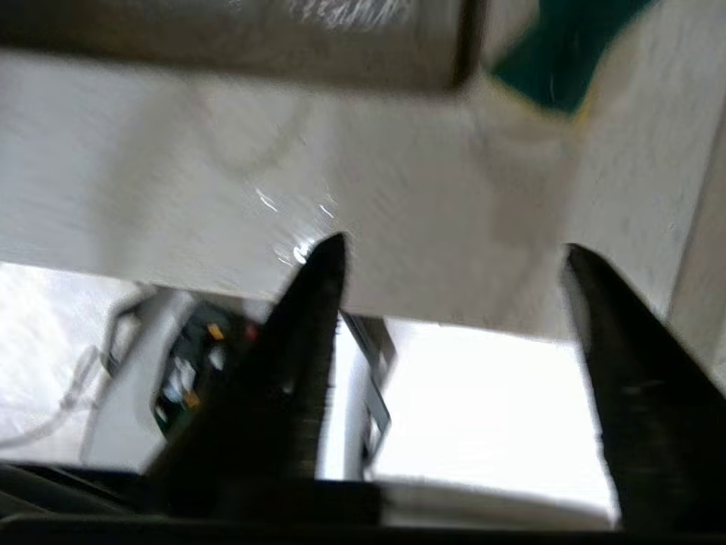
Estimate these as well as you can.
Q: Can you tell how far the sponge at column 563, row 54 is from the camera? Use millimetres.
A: 192 mm
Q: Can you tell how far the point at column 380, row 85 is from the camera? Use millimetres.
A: 218 mm
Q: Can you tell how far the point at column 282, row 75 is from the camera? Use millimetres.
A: 226 mm
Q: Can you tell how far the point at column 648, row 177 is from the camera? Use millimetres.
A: 201 mm
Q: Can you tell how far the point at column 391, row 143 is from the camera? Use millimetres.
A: 223 mm
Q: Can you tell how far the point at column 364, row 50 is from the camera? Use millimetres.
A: 217 mm
